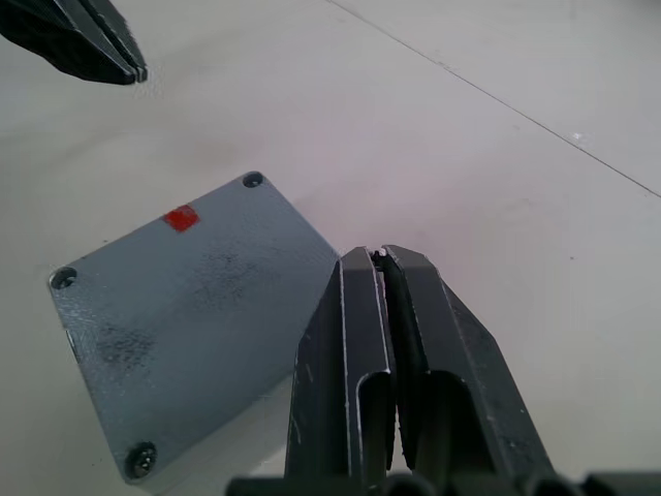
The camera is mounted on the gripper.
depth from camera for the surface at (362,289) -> approx. 3.0 inches
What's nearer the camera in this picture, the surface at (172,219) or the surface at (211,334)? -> the surface at (211,334)
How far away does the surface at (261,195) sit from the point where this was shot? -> approx. 5.3 inches
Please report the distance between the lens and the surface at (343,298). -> approx. 3.0 inches
